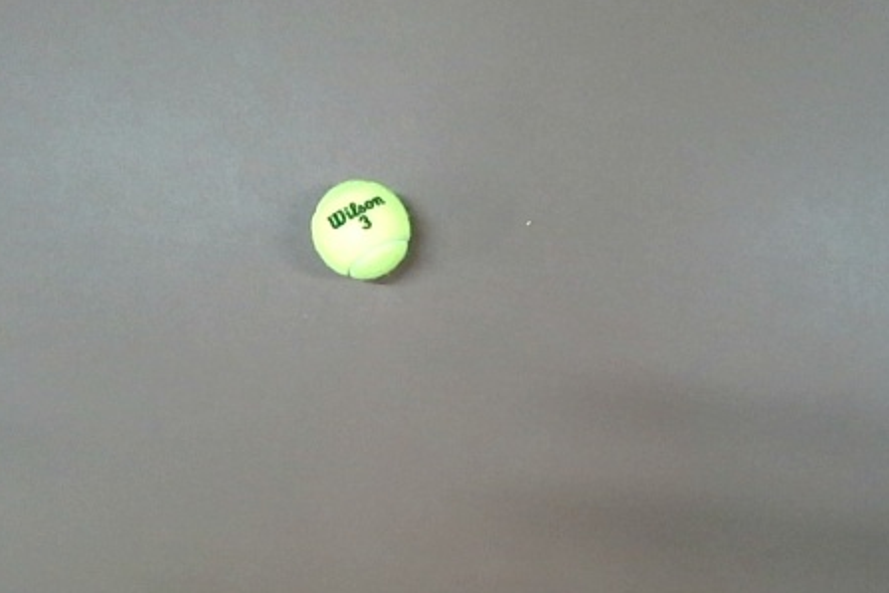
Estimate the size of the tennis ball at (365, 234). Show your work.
True span ≈ 6.7 cm
Opposite edges: (326, 195), (396, 265)
Span in the image = √((396 - 326)² + (265 - 195)²) = 99 px
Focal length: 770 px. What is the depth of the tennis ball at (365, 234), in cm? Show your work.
Distance from the camera = focal length × true span / span in the image = 770 × 6.7 / 99 = 52.1 cm
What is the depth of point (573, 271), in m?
0.590
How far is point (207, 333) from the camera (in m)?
0.589
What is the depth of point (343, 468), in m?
0.611
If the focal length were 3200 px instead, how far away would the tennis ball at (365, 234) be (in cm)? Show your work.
Distance from the camera = focal length × true span / span in the image = 3200 × 6.7 / 99 = 216.6 cm
